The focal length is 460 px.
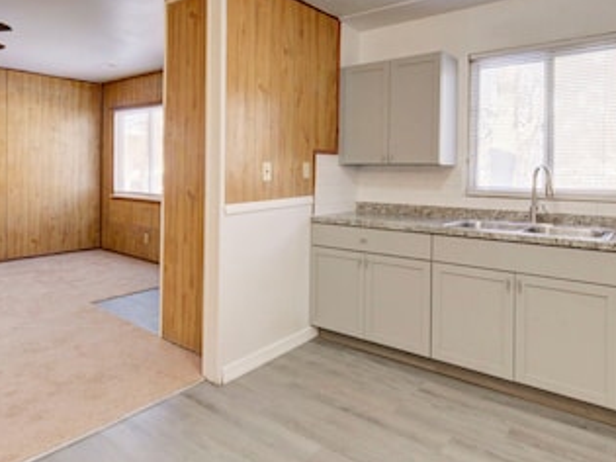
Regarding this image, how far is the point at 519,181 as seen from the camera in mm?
3323

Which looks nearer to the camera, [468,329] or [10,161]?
[468,329]

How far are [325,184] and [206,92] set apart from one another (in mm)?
1241

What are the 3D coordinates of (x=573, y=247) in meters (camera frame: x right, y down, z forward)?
(1.39, 0.07, 2.50)

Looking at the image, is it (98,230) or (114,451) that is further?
(98,230)

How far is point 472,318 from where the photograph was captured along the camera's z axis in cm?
287

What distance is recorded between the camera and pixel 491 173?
11.2ft

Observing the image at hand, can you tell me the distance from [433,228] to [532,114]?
115 cm

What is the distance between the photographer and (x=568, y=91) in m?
3.07

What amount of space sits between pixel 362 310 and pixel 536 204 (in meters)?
1.39

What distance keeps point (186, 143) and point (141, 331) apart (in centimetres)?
156

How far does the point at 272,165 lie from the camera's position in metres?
3.15

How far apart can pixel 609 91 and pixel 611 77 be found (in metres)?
0.09

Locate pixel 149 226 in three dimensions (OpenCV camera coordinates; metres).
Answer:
(-2.20, -0.10, 6.29)

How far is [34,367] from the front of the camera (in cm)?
304

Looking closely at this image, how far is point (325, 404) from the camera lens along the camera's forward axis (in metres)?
2.70

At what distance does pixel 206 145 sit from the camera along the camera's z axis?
290 centimetres

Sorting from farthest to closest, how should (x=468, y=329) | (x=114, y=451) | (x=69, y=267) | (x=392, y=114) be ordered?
(x=69, y=267), (x=392, y=114), (x=468, y=329), (x=114, y=451)

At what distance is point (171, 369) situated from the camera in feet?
10.1

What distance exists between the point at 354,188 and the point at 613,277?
2.06 m

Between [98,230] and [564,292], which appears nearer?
[564,292]

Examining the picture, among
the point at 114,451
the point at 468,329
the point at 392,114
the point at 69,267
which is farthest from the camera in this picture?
the point at 69,267

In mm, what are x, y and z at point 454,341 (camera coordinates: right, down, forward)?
(890, 651, 2944)
